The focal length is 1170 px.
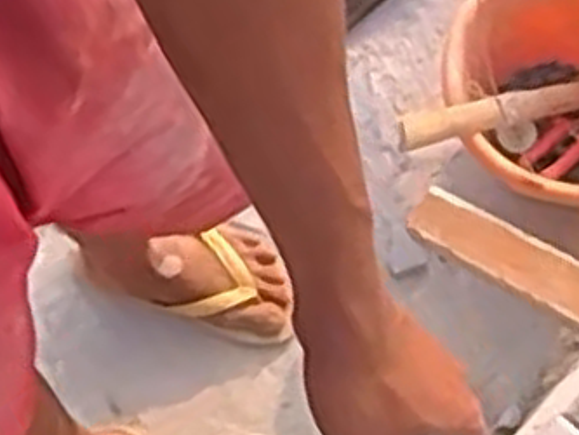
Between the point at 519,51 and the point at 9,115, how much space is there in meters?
0.808

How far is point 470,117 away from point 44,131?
0.590 meters

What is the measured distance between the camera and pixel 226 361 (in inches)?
48.88

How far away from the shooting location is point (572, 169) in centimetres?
121.2

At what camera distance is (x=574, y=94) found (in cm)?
122.4

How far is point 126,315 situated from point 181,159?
549mm

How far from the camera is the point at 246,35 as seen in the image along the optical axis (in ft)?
1.284

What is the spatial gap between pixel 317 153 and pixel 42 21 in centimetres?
20.5

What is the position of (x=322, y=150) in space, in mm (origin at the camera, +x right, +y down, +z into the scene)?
(12, -24, 420)

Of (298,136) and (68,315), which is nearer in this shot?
(298,136)

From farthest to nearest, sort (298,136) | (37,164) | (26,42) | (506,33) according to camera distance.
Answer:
(506,33)
(37,164)
(26,42)
(298,136)

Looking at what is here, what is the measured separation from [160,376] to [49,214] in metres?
0.568

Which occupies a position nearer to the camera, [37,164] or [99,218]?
[37,164]

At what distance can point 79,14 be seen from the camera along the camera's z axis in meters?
0.579

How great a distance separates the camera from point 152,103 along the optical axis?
0.691 meters

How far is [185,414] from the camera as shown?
123.6 cm

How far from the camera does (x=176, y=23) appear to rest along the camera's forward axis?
40.0cm

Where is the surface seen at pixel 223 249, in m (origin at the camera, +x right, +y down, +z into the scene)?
(-0.067, 0.033, 1.228)

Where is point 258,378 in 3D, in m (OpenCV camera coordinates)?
(-0.032, 0.167, 1.234)

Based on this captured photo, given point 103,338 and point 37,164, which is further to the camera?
point 103,338

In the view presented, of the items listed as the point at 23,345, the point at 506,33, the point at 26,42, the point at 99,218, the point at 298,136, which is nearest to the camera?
the point at 298,136

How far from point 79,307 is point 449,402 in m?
0.814

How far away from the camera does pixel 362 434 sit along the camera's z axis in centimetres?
49.3
